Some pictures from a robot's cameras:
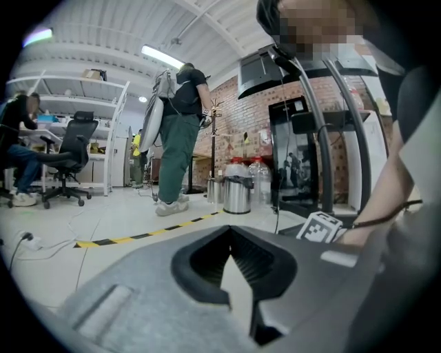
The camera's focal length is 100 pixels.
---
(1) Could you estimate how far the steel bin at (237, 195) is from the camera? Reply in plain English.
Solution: The steel bin at (237, 195) lies at roughly 76.0 cm from the camera.
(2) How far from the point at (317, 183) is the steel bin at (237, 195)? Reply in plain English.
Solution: In the real scene, the steel bin at (237, 195) and the point at (317, 183) are separated by 64.5 cm, point to point.
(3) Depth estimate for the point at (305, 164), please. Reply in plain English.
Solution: From the lens, the point at (305, 164) is about 71.7 cm away.
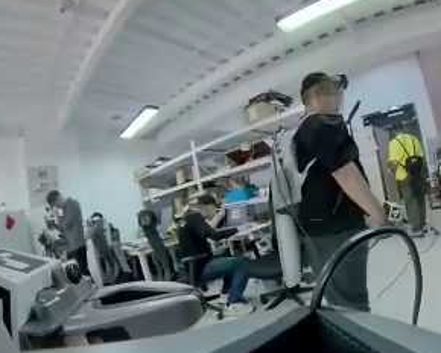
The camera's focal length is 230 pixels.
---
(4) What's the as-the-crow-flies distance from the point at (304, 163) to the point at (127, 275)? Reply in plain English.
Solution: In the real scene, the point at (304, 163) and the point at (127, 275) are separated by 257.0 cm, point to point.
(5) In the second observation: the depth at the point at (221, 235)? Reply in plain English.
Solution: The depth of the point at (221, 235) is 199.8 cm.
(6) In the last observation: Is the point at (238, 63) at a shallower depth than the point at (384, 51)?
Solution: nope
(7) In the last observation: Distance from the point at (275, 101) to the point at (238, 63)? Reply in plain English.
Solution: The distance separating the point at (238, 63) and the point at (275, 101) is roughly 71.8 cm.
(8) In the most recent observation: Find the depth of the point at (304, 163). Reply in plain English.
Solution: The point at (304, 163) sits 99.8 cm from the camera.
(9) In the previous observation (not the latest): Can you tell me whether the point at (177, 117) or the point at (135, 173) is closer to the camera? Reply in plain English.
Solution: Of the point at (177, 117) and the point at (135, 173), nearest the camera position is the point at (177, 117).
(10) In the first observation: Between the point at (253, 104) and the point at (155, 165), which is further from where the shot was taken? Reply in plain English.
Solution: Comparing the point at (155, 165) with the point at (253, 104), the object at greater depth is the point at (155, 165).
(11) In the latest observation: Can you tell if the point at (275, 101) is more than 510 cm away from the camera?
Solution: nope
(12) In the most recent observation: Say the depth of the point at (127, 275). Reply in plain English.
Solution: Measured from the camera, the point at (127, 275) is 269.9 cm away.
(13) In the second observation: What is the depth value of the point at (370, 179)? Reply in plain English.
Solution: The z-distance from the camera to the point at (370, 179) is 283.9 cm.
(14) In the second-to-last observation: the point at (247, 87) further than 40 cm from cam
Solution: yep
